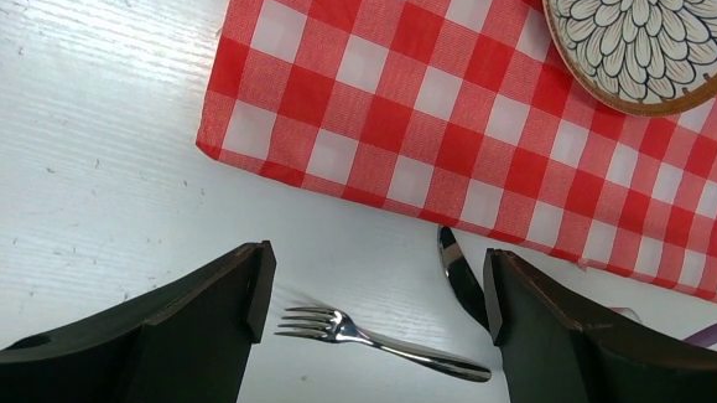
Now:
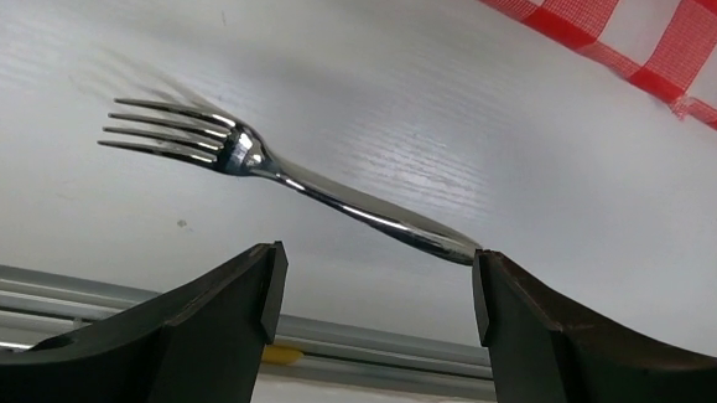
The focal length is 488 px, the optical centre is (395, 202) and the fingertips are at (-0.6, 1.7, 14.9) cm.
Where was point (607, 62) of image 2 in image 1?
[534, 249]
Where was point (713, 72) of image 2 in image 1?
[593, 243]
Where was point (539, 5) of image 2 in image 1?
[491, 229]
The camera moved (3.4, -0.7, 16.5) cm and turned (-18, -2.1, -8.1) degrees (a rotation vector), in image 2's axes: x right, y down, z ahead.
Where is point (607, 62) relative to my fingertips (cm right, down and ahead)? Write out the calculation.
Match in image 1: (534, 249)
Lens distortion: small
Corrected for the turn = (534, 249) rotated by (18, 2.1, 8.1) degrees = (558, 115)
Shift in y = 115 - 62 = 53 px
Pixels from centre = 115 - 202 = -87 px
Depth = (focal length · move down - pixels from centre · move ahead) / shift = (488 · (-0.7) - (-87) · 16.5) / 53 = (-341.6 - (-1435.5)) / 53 = 1093.9 / 53 = 20.6 cm
Right of the camera = (x - centre x) · depth / focal length = (607 - 395) · 20.6 / 488 = 8.9 cm
Down from the camera = (y - centre y) · depth / focal length = (62 - 202) · 20.6 / 488 = -5.9 cm
Offset = (right, down, depth) - fingertips = (8.9, -5.9, 20.6) - (-0.6, 1.7, 14.9) = (9.5, -7.6, 5.7) cm
Between the fingers? no
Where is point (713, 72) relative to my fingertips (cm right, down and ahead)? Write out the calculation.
Match in image 1: (593, 243)
Lens distortion: small
Corrected for the turn = (593, 243) rotated by (18, 2.1, 8.1) degrees = (620, 118)
Shift in x = 620 - 713 = -93 px
Pixels from centre = 620 - 395 = 225 px
Depth = (focal length · move right - pixels from centre · move ahead) / shift = (488 · 3.4 - 225 · 16.5) / (-93) = (1659.2 - 3712.5) / (-93) = -2053.3 / (-93) = 22.1 cm
Right of the camera ≈ 14.7 cm
Down from the camera ≈ -6.0 cm
Offset = (right, down, depth) - fingertips = (14.7, -6.0, 22.1) - (-0.6, 1.7, 14.9) = (15.3, -7.7, 7.2) cm
Between the fingers? no
